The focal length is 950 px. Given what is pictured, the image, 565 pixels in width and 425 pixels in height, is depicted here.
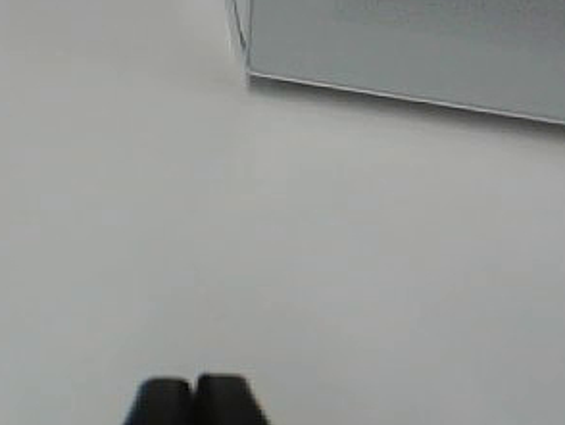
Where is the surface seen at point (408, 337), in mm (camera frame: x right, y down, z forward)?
(55, 55, 424)

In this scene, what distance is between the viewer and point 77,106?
507mm

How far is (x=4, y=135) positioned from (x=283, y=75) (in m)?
0.152

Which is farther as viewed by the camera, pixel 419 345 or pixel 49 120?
pixel 49 120

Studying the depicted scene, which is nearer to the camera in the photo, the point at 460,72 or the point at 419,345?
the point at 419,345

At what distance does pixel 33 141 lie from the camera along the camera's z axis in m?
0.489

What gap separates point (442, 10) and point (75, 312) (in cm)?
22.6

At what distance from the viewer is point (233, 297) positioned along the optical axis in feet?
1.419

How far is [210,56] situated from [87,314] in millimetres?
184

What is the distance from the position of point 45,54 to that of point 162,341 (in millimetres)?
206

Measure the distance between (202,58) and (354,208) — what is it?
13.5 cm

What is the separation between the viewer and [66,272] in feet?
1.431

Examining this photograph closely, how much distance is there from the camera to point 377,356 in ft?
1.368

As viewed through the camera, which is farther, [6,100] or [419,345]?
[6,100]

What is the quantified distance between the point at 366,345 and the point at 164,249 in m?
0.104

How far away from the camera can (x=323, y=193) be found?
476 millimetres

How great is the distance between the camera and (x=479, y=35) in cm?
47.2

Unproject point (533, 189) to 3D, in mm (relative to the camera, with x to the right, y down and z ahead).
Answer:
(123, -12, 485)

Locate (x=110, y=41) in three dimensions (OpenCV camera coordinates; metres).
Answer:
(-0.100, -0.099, 0.542)

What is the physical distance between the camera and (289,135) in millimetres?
500

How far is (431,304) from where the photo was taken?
1.430 feet
